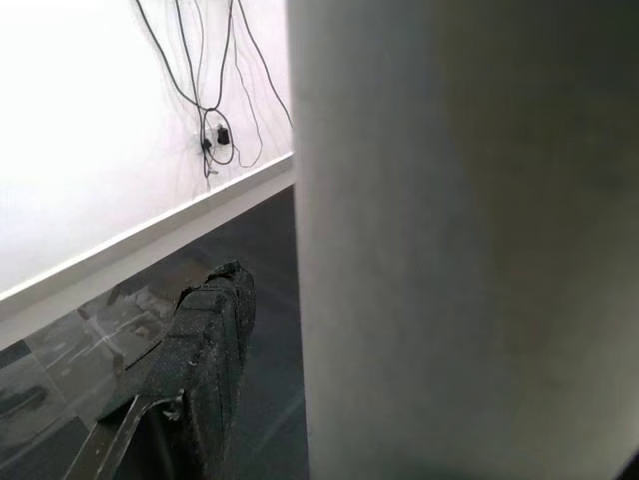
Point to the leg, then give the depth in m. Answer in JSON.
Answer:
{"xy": [448, 240], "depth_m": 0.045}

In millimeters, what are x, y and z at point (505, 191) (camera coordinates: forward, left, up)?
(41, -18, 5)

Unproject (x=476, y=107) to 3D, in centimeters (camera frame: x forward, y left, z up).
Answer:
(3.8, -1.5, 1.2)

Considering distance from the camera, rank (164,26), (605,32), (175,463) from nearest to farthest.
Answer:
(605,32) → (175,463) → (164,26)

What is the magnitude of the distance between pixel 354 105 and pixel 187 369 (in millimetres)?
48

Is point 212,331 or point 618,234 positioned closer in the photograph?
point 618,234

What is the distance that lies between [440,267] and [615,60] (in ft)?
0.084

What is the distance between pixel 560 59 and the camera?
36mm

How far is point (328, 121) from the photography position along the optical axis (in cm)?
4.7

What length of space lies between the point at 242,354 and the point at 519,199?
6.7cm

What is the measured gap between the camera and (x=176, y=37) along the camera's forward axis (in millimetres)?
1053

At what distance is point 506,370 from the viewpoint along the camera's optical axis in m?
0.054

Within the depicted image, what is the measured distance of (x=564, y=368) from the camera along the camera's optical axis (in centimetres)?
5.3

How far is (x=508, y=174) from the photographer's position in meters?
0.040

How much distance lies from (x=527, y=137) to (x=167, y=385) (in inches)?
2.32

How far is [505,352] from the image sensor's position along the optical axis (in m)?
0.052

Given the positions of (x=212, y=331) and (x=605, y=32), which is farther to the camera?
(x=212, y=331)

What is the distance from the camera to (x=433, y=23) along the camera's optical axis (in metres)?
0.040
